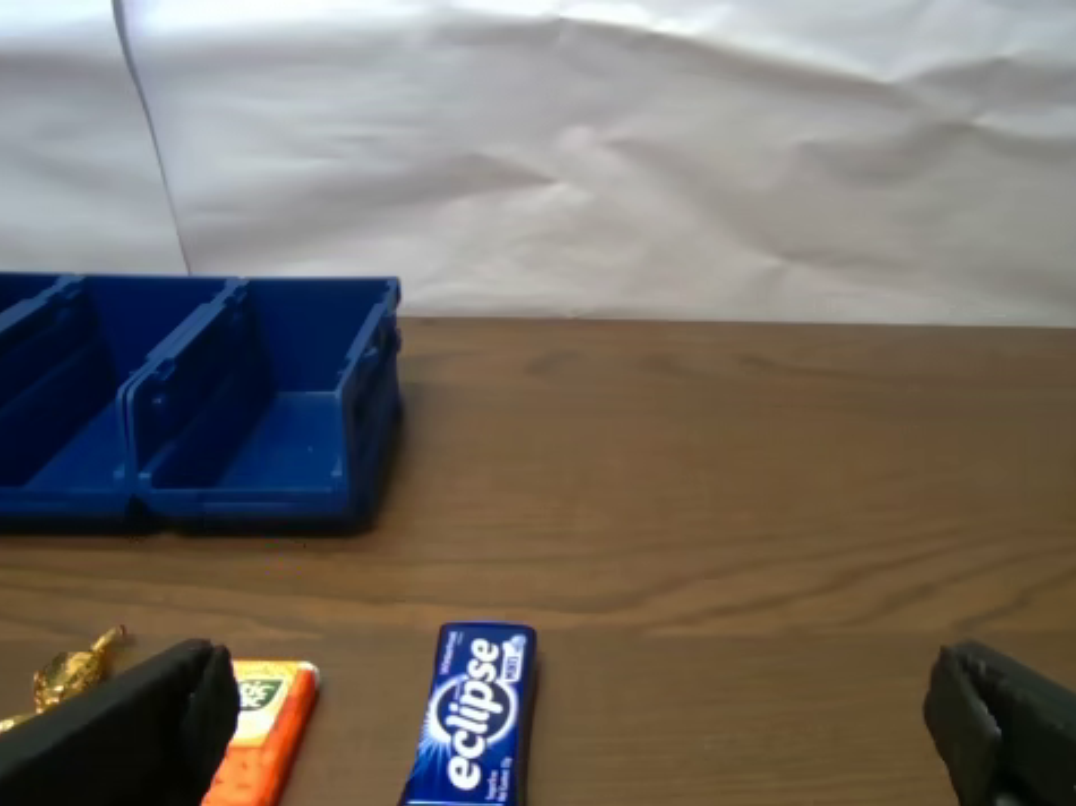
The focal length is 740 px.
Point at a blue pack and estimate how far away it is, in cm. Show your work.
Position in the image: (467, 777)
Edges: (424, 715), (530, 725)
Span in pixels = sqrt((530 - 424)^2 + (725 - 715)^2) = 106 px
Physical span: about 3.7 cm
Depth = focal length * physical span / span in pixels = 740 * 3.7 / 106 = 25.8 cm
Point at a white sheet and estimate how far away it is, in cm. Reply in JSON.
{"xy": [773, 159], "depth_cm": 56.3}
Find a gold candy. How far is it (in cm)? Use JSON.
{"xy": [80, 669], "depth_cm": 28.6}
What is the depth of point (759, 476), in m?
0.434
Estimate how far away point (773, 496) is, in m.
0.417
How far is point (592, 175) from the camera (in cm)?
56.2
